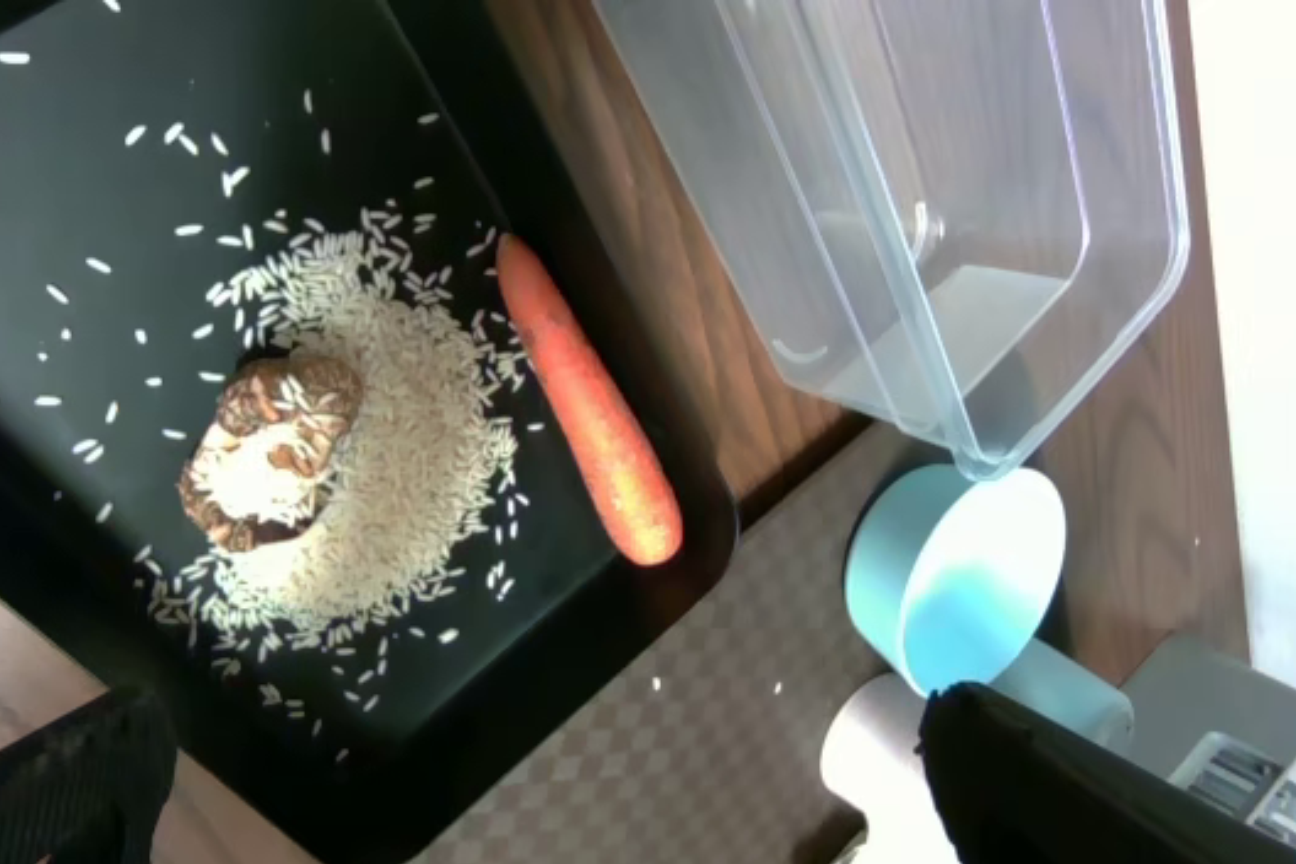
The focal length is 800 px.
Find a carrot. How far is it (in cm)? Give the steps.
Location: (614, 457)
Edges: (519, 241), (661, 561)
Span in pixels = sqrt((661 - 519)**2 + (561 - 241)**2) = 350 px
Real span ~ 13.0 cm
Distance = focal length * real span / span in pixels = 800 * 13.0 / 350 = 29.7 cm
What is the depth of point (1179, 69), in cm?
42.8
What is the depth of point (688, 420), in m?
0.281
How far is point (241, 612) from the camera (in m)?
0.261
